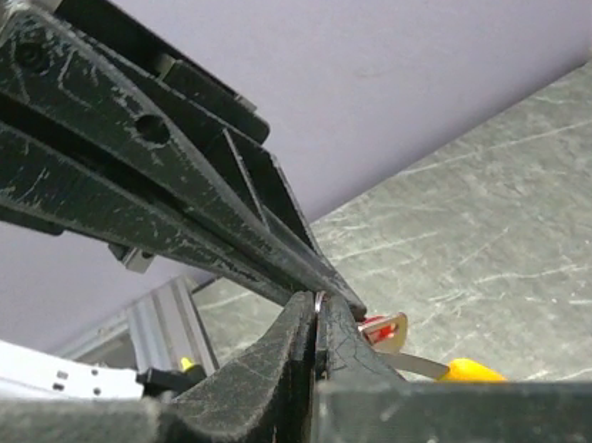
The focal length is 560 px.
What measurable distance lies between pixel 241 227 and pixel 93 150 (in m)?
0.05

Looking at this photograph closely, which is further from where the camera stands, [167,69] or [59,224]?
[167,69]

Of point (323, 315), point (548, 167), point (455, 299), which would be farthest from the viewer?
point (548, 167)

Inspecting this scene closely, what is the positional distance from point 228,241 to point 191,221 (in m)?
0.01

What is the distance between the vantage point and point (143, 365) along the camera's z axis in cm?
71.6

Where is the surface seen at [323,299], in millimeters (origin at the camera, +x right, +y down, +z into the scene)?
(7, 20, 143)

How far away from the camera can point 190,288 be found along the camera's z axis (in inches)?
31.26

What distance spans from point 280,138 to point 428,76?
22.5cm

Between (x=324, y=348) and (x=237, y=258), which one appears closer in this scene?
(x=324, y=348)

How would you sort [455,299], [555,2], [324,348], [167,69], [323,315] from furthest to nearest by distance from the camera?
[555,2] → [455,299] → [167,69] → [323,315] → [324,348]

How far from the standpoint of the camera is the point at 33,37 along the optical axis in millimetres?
138

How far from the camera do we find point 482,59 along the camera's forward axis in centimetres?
78.5

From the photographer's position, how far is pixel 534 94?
81.2cm

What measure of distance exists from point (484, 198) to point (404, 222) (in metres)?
0.11

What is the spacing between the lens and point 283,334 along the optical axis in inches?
4.48

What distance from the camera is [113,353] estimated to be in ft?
2.49

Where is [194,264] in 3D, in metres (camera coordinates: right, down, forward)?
(-0.029, 0.013, 0.165)

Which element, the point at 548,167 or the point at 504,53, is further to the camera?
the point at 504,53

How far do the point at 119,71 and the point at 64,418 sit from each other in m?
0.13

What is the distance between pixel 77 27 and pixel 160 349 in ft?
1.97

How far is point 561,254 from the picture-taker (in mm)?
607

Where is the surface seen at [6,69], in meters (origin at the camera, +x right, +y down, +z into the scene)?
(-0.068, -0.036, 0.138)

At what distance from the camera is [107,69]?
14.7 centimetres
